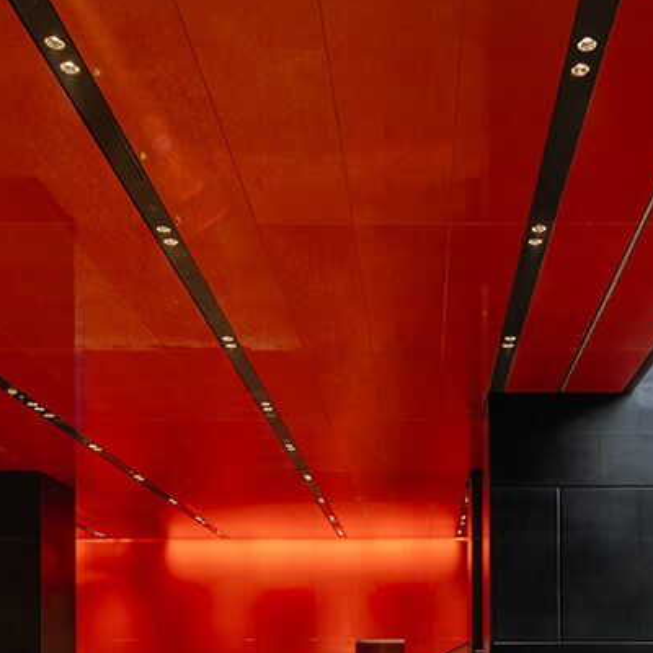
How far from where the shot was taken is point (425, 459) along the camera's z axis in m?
22.3

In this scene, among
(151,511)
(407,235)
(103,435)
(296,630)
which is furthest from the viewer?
(296,630)

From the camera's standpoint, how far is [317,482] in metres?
24.9

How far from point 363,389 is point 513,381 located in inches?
64.8

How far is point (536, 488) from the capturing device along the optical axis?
16.1m

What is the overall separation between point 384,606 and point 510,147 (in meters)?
27.9

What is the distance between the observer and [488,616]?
16072 millimetres

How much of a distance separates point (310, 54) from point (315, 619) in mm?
29243

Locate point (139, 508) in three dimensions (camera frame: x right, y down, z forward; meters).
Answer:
(-3.54, 3.45, 28.57)

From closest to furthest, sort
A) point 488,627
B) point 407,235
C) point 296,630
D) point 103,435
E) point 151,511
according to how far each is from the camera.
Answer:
point 407,235 < point 488,627 < point 103,435 < point 151,511 < point 296,630

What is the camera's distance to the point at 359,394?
650 inches

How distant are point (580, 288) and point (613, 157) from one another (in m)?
3.14

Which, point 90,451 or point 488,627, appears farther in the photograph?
point 90,451

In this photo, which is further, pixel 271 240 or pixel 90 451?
pixel 90 451

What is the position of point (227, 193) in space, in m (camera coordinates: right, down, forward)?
(-0.60, -0.81, 9.19)

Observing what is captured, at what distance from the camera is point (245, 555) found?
1401 inches

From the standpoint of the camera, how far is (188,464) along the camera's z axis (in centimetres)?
2212

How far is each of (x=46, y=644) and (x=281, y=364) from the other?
9.28 m

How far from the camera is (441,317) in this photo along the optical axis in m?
12.8

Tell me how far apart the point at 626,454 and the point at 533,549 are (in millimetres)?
1407

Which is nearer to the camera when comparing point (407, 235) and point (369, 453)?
point (407, 235)

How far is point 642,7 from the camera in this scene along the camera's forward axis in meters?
6.69

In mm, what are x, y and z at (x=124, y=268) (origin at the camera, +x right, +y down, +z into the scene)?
(-1483, -426, 11058)
